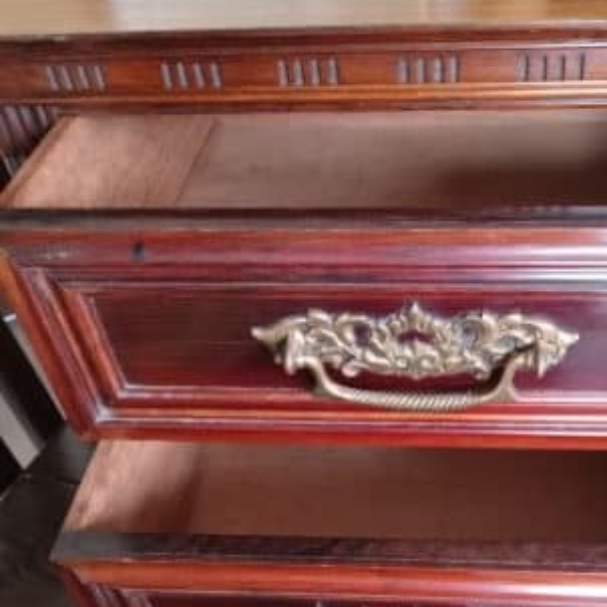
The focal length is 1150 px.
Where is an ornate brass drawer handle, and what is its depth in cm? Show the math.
Pixel: (417, 354)
Endpoints: (252, 334), (561, 354)
Apparent size = √((561 - 252)² + (354 - 334)²) = 310 px
Actual size ≈ 11.0 cm
Depth = focal length · actual size / apparent size = 1150 · 11.0 / 310 = 40.8 cm
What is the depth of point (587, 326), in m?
0.404
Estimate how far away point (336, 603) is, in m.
0.461
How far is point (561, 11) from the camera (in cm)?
38.3
